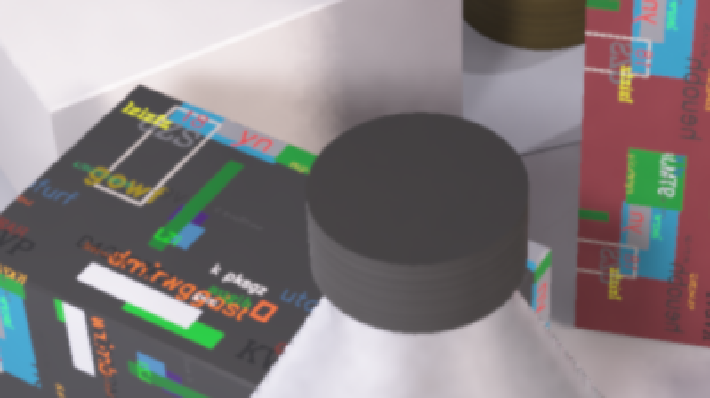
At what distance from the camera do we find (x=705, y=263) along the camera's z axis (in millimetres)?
531

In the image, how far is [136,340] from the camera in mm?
465

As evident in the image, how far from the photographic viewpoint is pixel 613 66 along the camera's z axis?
49.5 cm

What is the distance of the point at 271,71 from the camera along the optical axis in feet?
1.861

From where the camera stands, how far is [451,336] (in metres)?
0.289

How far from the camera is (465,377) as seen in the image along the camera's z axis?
11.59 inches
